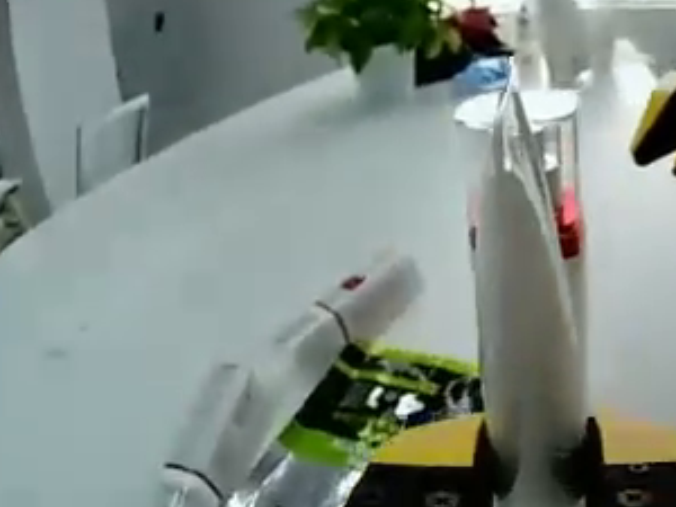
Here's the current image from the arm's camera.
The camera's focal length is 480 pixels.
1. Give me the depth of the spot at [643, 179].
41.5 cm.
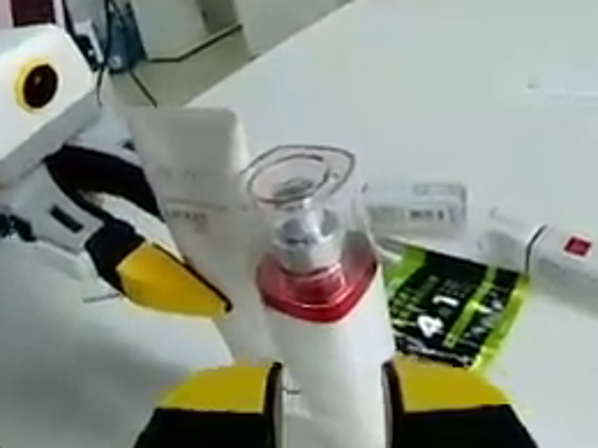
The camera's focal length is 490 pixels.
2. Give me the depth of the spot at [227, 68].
318.7 cm.
